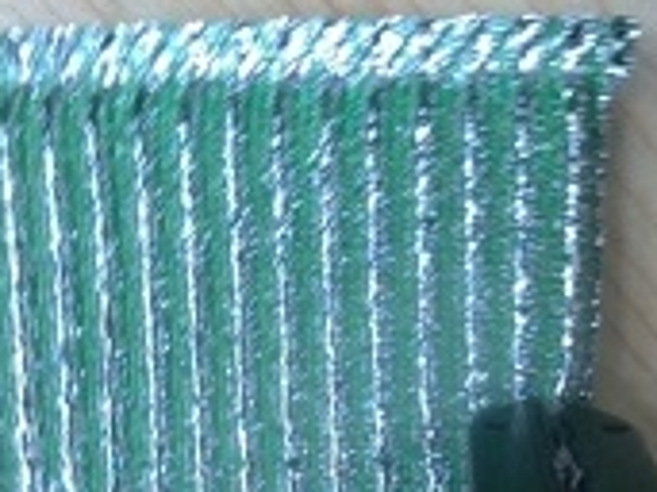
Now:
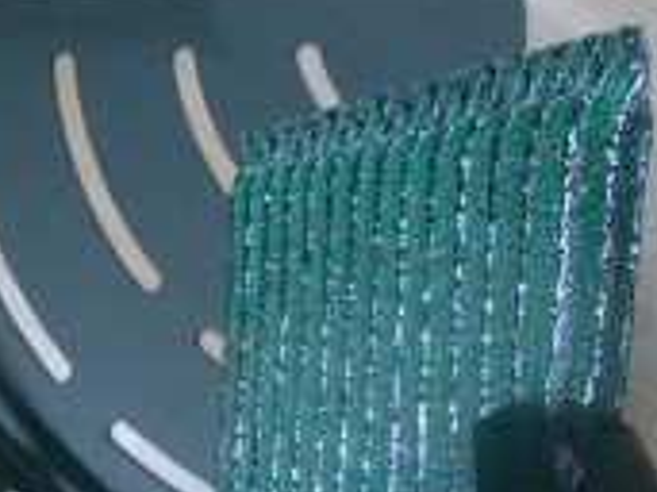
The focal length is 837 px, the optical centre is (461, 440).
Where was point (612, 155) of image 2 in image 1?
moved
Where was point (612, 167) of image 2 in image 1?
moved
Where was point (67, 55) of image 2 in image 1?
out of view
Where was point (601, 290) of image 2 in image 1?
moved
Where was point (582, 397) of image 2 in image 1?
moved
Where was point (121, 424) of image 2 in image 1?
out of view
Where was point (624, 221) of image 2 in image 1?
moved
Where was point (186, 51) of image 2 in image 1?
out of view
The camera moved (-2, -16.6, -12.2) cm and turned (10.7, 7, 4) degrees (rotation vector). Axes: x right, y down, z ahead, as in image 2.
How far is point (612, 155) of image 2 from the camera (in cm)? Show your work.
Same point in image 1: it moved, so can't triangulate
Depth by eye ≈ 11.0 cm
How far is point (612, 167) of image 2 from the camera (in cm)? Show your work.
Same point in image 1: it moved, so can't triangulate
Depth by eye ≈ 11.0 cm
